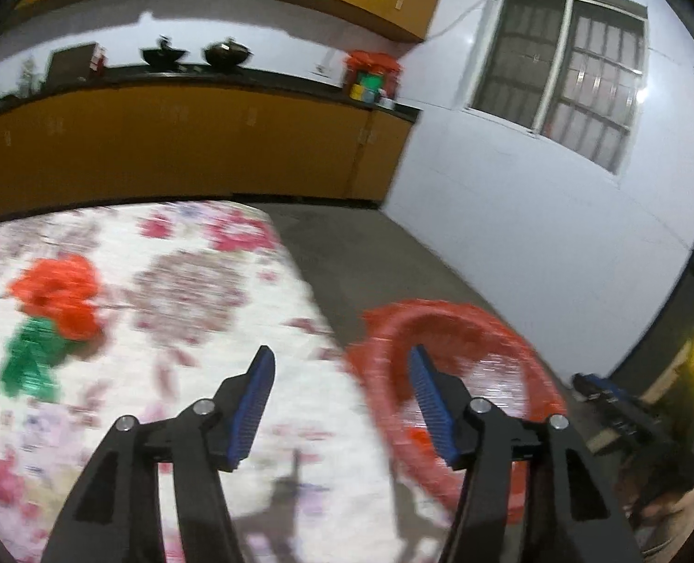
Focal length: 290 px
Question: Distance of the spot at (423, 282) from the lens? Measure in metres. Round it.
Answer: 1.5

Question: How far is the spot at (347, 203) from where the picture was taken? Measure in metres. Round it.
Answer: 2.1

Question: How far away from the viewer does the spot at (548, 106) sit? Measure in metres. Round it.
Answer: 1.1

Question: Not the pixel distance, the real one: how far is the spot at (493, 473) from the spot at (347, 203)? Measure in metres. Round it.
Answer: 2.1

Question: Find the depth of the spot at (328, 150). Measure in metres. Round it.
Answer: 1.7

